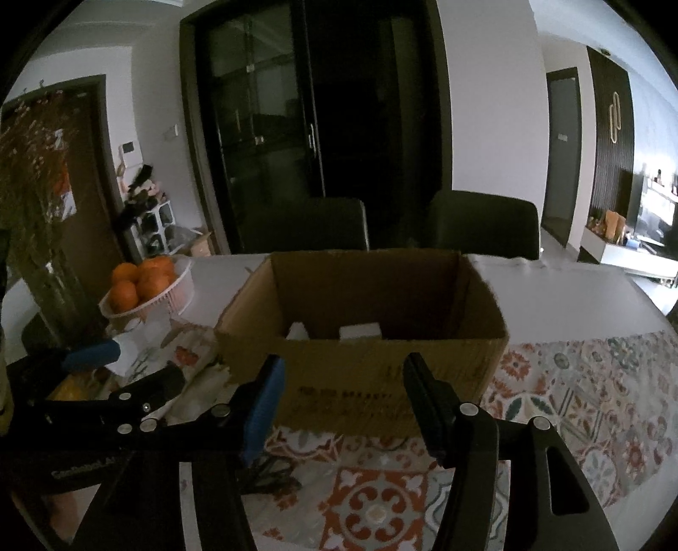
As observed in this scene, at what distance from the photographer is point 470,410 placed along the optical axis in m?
0.074

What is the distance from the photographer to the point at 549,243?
7.226ft

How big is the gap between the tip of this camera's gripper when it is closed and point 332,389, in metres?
0.089

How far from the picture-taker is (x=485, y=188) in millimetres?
1169

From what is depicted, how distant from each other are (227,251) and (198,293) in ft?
4.481

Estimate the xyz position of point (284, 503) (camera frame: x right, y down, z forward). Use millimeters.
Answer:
(-57, 211, 192)

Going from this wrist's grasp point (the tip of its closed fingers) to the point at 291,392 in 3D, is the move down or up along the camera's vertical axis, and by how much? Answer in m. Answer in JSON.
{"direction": "down", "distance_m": 0.053}

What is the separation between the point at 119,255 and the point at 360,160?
6.180 feet

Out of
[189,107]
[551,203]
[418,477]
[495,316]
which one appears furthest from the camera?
[551,203]

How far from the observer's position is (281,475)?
0.208 m

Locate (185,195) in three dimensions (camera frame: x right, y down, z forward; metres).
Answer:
(-1.088, -0.671, 1.489)

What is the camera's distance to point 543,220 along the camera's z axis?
267.3 cm

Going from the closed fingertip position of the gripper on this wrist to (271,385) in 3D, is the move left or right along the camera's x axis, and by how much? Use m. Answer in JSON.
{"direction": "left", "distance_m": 0.030}

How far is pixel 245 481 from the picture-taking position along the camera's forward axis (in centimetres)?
19.5

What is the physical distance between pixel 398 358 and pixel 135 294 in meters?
0.493

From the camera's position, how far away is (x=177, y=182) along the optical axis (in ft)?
4.729

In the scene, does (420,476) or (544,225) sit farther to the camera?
(544,225)

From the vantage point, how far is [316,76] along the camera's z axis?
1.088m

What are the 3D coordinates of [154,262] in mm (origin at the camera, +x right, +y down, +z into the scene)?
(-406, -62, 455)

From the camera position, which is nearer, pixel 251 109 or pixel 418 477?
pixel 418 477

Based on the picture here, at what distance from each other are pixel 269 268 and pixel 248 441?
10.05 inches

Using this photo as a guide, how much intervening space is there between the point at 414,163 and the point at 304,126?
667mm

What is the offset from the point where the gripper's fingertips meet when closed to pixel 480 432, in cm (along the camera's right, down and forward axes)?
(4.1, 0.7, -6.5)

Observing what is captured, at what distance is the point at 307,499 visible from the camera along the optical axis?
0.646 feet

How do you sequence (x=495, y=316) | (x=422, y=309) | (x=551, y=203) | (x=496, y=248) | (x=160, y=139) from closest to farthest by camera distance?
(x=495, y=316) → (x=422, y=309) → (x=496, y=248) → (x=160, y=139) → (x=551, y=203)

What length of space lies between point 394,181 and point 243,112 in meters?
1.023

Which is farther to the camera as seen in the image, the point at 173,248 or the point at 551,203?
the point at 551,203
